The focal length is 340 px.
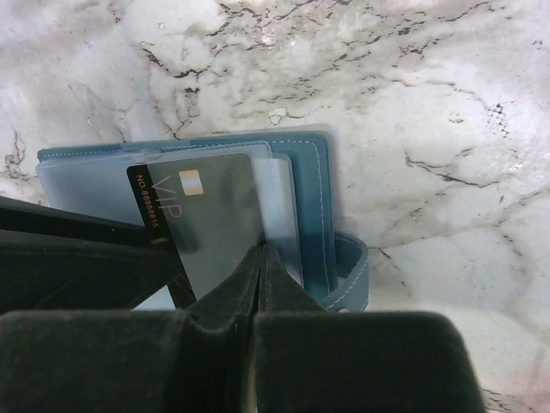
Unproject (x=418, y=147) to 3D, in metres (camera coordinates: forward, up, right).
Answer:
(0.114, 0.021, 0.048)

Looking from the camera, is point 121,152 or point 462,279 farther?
point 121,152

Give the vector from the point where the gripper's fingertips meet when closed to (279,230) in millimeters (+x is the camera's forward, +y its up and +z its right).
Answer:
(-8, 11, 7)

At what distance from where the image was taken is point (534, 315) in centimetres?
12.4

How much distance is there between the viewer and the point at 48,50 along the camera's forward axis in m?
0.154

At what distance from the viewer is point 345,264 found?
0.455 ft

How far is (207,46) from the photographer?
126 millimetres

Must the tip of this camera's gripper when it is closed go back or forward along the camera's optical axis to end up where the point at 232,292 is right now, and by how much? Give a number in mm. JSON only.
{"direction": "back", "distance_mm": 57}

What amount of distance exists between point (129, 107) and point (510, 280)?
0.170 m

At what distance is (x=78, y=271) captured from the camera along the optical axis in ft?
0.388

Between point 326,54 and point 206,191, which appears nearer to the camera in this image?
point 326,54

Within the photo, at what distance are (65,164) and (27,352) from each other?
5.91 inches

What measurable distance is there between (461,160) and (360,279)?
5.3 cm

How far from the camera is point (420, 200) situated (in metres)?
0.121

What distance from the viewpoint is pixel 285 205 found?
0.445ft

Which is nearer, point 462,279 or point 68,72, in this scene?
point 462,279

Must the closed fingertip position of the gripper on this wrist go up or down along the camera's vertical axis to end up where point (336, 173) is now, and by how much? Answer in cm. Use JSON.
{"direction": "up", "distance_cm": 3.3}

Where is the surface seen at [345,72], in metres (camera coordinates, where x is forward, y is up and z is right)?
(0.112, 0.045, 0.023)

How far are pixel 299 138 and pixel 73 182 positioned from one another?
0.112 m

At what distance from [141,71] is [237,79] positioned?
0.148ft

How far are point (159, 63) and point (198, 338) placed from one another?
128mm

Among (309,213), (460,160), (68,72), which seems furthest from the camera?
(68,72)

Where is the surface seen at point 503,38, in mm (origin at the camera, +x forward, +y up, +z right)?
(94, 48, 63)

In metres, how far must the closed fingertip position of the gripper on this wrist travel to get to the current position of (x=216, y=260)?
0.024

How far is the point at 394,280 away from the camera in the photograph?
139mm

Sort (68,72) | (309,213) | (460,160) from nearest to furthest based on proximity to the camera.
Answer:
(460,160) < (309,213) < (68,72)

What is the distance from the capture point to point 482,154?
0.108m
